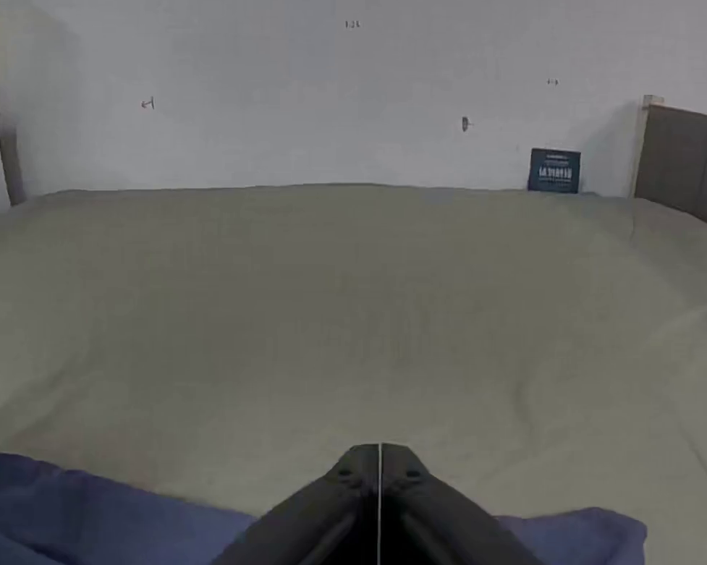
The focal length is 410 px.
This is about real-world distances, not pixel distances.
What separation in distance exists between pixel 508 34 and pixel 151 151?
116.5 cm

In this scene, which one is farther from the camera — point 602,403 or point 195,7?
point 195,7

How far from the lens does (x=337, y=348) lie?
1.497 ft

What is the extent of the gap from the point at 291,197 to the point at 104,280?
1.834 feet

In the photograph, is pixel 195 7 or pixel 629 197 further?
pixel 629 197

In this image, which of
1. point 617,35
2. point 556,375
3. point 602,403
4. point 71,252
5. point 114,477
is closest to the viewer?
point 114,477

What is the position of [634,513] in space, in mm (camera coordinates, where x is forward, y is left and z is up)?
(244, -220, -189)

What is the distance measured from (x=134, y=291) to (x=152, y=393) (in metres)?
0.24

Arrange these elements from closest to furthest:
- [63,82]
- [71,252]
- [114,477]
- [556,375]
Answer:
[114,477] → [556,375] → [71,252] → [63,82]

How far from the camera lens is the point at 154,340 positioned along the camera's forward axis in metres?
0.46

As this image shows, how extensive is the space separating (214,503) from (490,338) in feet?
1.13

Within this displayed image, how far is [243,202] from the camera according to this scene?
39.46 inches

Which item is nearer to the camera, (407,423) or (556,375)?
(407,423)

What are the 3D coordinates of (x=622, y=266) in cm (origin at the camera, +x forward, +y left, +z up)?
(62.1, -47.2, 2.5)

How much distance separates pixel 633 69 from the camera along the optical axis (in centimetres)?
101.0

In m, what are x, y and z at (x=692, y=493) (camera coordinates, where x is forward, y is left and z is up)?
(0.244, -0.289, -0.190)

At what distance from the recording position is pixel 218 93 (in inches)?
43.84

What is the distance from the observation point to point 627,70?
101.2 cm

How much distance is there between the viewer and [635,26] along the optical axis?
0.94 meters

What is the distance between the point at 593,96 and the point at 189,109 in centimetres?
126.9

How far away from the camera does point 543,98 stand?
1.08 meters

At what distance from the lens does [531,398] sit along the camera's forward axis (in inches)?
14.70

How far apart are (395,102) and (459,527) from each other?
119.6 centimetres
